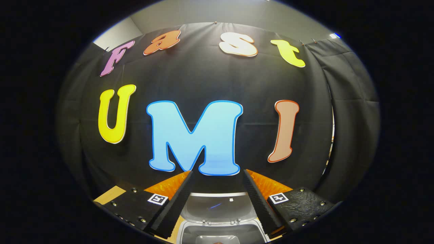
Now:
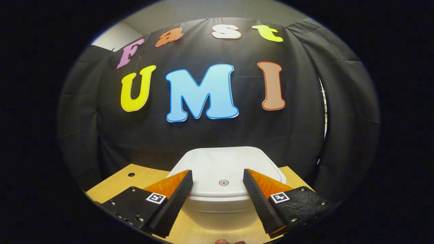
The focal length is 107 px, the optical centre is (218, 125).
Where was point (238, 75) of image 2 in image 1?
[247, 120]
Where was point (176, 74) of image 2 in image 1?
[161, 108]
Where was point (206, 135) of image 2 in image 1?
[196, 187]
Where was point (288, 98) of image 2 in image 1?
[296, 144]
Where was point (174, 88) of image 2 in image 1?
[156, 129]
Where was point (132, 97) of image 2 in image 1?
[109, 125]
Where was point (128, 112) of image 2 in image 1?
[106, 141]
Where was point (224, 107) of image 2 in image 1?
[223, 164]
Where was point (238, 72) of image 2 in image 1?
[247, 115]
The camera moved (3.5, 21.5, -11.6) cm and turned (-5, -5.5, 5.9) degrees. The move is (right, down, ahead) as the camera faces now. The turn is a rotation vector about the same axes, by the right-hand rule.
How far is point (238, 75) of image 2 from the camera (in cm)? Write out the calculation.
In image 1: (247, 120)
Lens distortion: too large to triangulate
Estimated depth ≈ 47.0 cm
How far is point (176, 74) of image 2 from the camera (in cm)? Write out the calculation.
In image 1: (161, 108)
Lens distortion: too large to triangulate
Estimated depth ≈ 47.2 cm
